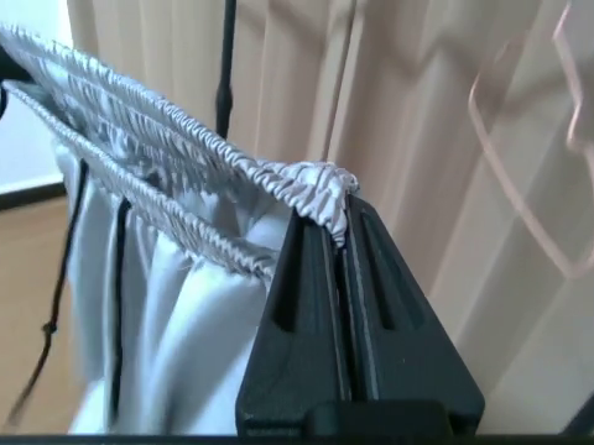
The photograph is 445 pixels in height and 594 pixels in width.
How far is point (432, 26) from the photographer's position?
0.589 meters

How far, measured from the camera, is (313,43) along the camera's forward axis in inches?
28.64

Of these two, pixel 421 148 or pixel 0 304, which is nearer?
pixel 421 148

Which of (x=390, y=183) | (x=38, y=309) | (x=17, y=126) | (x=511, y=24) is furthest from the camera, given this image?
(x=17, y=126)

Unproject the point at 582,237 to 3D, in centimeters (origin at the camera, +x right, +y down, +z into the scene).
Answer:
(41.6, 2.3, 56.9)

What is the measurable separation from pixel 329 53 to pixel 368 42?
11.4cm

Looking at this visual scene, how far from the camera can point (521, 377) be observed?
71.6 centimetres

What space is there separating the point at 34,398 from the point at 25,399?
21mm

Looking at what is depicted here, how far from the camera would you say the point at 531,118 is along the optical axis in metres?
0.558

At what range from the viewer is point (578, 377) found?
0.639m

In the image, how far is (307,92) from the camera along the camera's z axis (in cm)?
77.4

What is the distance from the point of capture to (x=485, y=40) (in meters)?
0.544

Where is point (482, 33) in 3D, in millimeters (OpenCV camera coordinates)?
(257, -262, 545)

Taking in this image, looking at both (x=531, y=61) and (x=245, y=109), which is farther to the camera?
(x=245, y=109)

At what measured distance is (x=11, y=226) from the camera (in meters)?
1.586

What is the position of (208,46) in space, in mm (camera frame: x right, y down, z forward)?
(-193, -385, 869)

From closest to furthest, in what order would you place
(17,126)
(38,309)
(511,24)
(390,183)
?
(511,24) → (390,183) → (38,309) → (17,126)

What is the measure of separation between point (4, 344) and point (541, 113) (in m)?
1.424

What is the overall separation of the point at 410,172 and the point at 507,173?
16.0 centimetres

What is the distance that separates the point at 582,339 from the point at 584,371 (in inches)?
2.31

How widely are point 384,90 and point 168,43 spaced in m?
0.587

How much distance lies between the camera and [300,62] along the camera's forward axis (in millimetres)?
732
